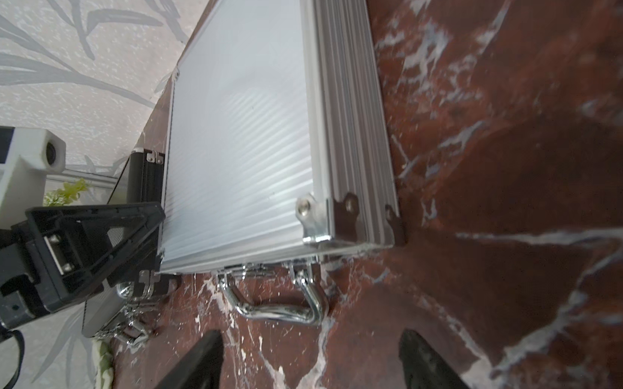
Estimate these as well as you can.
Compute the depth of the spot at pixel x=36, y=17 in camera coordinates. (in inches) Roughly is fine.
17in.
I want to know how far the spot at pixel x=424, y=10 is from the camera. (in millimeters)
152mm.
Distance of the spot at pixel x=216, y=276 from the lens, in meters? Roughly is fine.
0.27m.
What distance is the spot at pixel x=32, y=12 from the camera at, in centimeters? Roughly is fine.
43cm.
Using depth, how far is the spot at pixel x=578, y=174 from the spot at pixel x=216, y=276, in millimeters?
287mm.
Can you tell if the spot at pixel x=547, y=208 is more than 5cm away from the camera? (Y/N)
Y.
